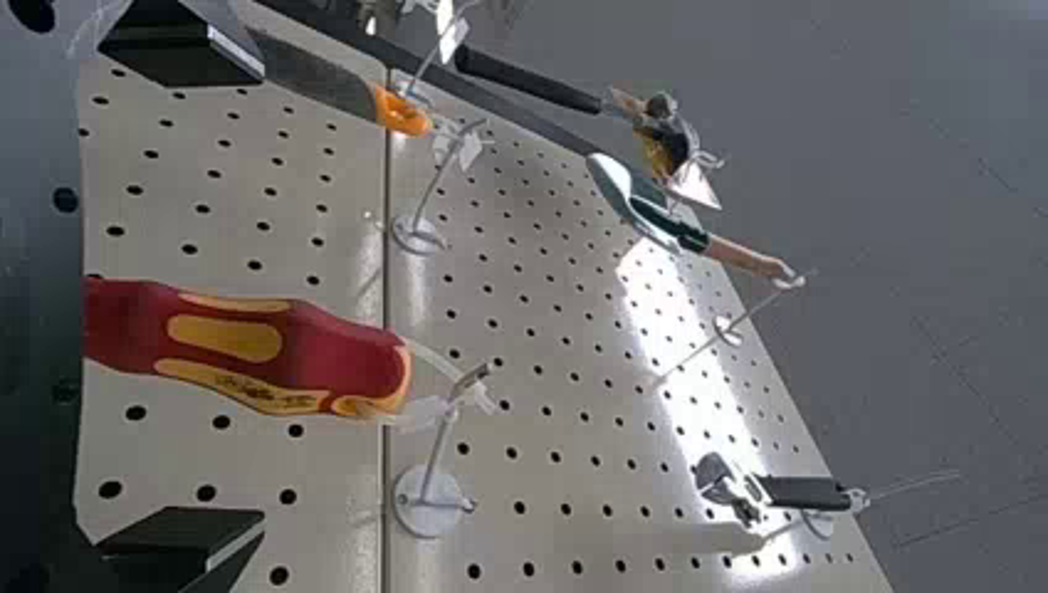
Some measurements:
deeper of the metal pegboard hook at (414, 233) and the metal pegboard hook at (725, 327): metal pegboard hook at (725, 327)
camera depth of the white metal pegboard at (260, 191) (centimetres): 30.6
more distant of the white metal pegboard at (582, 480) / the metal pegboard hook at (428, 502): white metal pegboard
